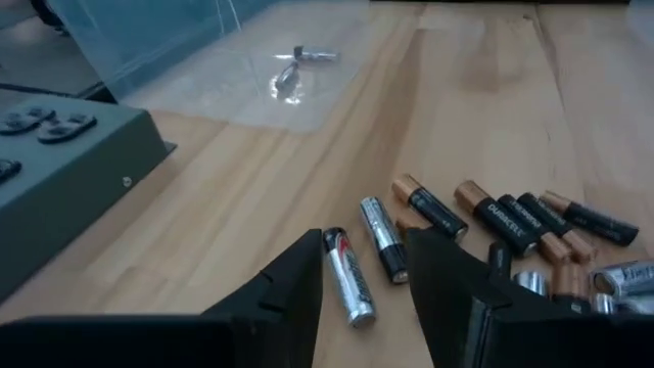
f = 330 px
In camera coordinates, the spot at (560, 233) has a depth of 161 mm.
The spot at (98, 229) has a depth from the camera of 196 mm.
Given the spot at (63, 348) and the spot at (604, 42), the farther one from the lens is the spot at (604, 42).
The spot at (54, 77) and the spot at (66, 237) are 3060 mm apart.
Of the spot at (254, 258) and the spot at (54, 77), the lower depth value goes to the spot at (254, 258).
In this image, the depth of the spot at (66, 237) is roughly 187 mm.
Going straight from the spot at (63, 348) to the spot at (604, 42) covers 469 mm.
